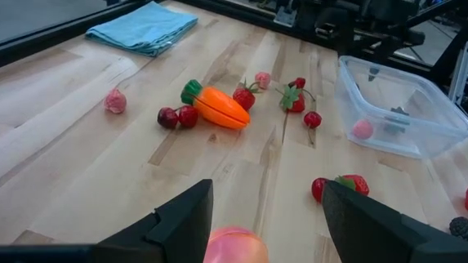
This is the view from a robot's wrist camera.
1. What's the horizontal offset of the pink-orange ball located at [232, 256] from the tool tip in this view?
Left: 1.9cm
2. Gripper-frame vertical error to the pink-orange ball located at [232, 256]?
Down: 8.2cm
3. depth of the pink-orange ball located at [232, 256]
Approximately 18.7cm
